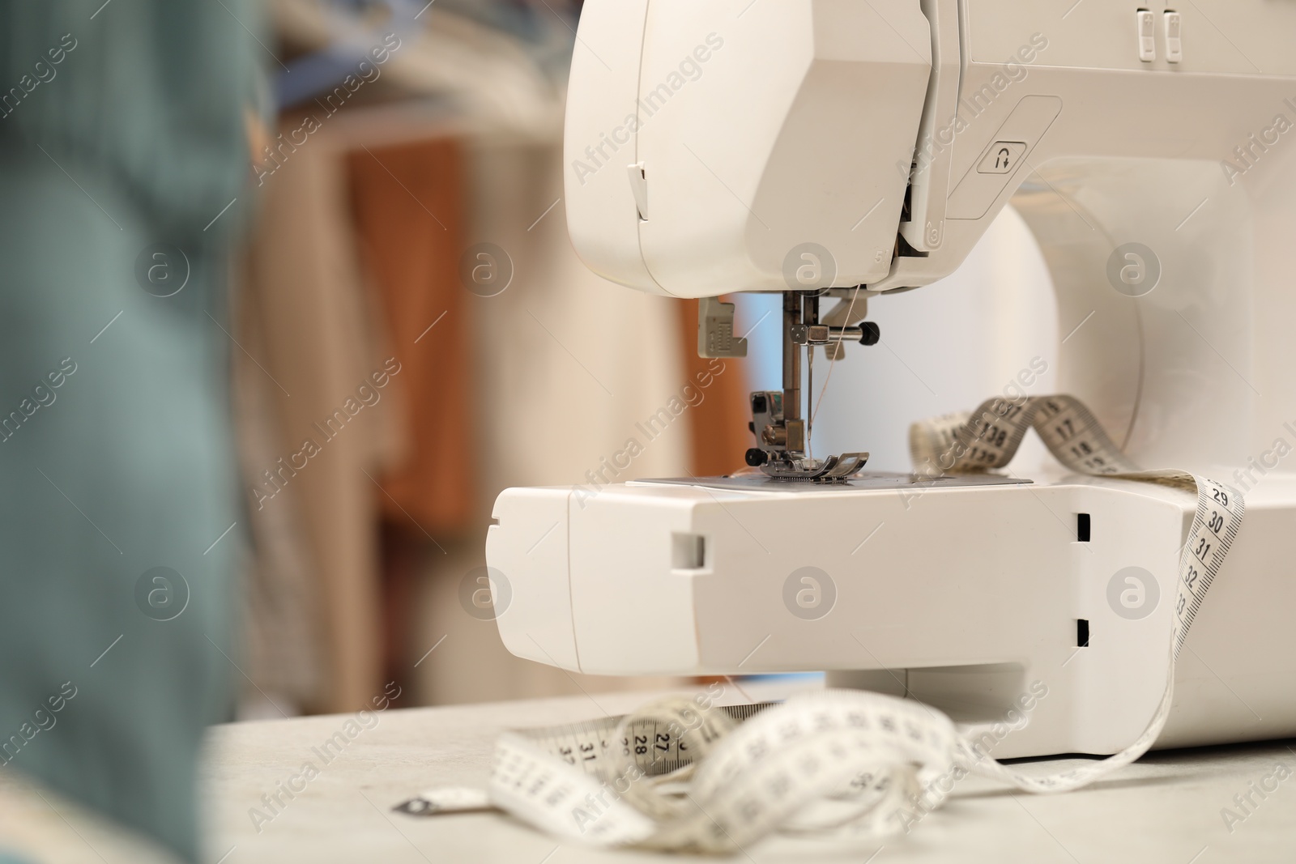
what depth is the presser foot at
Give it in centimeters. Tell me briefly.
Maybe 64.7 centimeters.
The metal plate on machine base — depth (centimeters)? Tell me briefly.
Estimated at 60.9 centimeters.
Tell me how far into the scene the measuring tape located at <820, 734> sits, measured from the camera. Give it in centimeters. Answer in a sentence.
It's roughly 52.6 centimeters from the lens.
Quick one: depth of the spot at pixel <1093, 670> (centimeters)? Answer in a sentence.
That's 61.5 centimeters.
